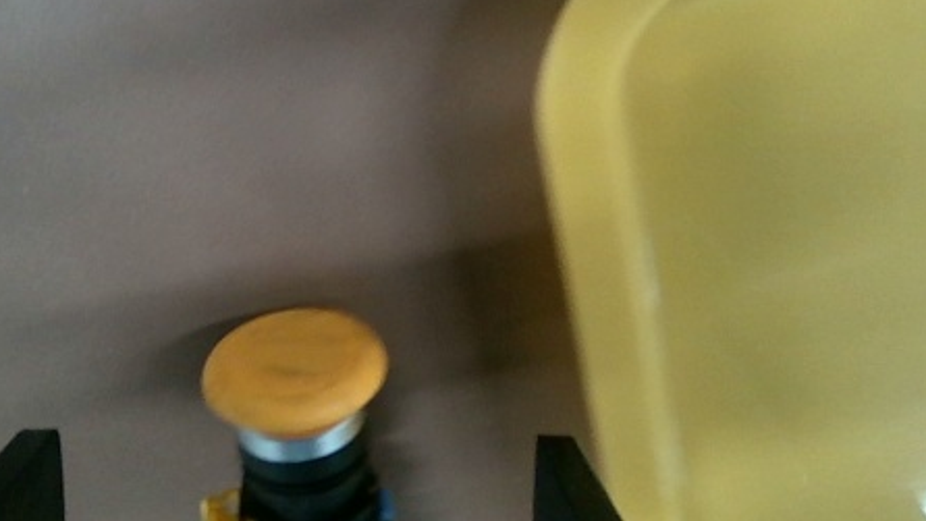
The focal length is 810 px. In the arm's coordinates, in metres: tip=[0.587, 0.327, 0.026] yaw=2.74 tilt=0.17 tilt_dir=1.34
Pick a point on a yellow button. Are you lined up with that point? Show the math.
Yellow button: pixel (300, 461)
Spot straight below the gripper: (307, 447)
Offset right in the image ~ -0.002 m
Offset up in the image ~ -0.003 m
Image right, in the arm's axes = (cos(yaw), sin(yaw)) = (cos(2.74), sin(2.74)) = (-0.920, 0.391)
Image up, in the arm's axes = (-sin(yaw), cos(yaw)) = (-0.391, -0.920)
Move = offset right * image right + offset up * image up = -0.002 * (-0.920, 0.391) + (-0.003) * (-0.391, -0.920) = (0.003, 0.002) m
Goal = tip + move = (0.587, 0.327) + (0.003, 0.002) = (0.590, 0.329) m
Distance to move = sqrt(0.003**2 + 0.002**2) = 0.004 m
Lined up (within 0.02 m)? 0.004 < 0.02, so yes
